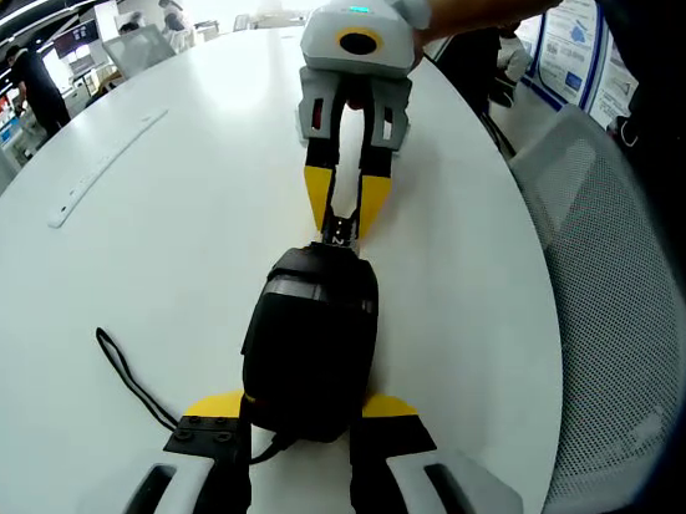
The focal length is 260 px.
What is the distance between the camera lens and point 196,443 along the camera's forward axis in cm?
5.8

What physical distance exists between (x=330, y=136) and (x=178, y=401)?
21.4cm

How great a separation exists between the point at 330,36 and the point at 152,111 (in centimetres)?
44.9

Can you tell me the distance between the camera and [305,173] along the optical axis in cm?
18.6

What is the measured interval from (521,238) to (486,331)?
125mm

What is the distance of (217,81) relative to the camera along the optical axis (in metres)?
0.43

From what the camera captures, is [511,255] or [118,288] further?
[511,255]

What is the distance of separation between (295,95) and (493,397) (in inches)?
18.46

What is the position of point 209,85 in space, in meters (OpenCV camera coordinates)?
(-0.270, -0.370, 0.422)

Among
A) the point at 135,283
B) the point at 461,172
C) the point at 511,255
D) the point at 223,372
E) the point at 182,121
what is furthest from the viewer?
the point at 182,121

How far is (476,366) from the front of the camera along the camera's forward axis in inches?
6.27

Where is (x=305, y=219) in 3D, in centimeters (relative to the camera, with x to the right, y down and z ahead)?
(-3.1, -3.1, 21.8)

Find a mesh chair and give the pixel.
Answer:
[608,321]

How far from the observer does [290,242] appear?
0.668 feet

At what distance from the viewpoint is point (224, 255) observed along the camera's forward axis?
0.627 ft

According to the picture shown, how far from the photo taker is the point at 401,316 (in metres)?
0.18

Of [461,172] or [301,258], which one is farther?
[461,172]

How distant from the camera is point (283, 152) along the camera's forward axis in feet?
0.89
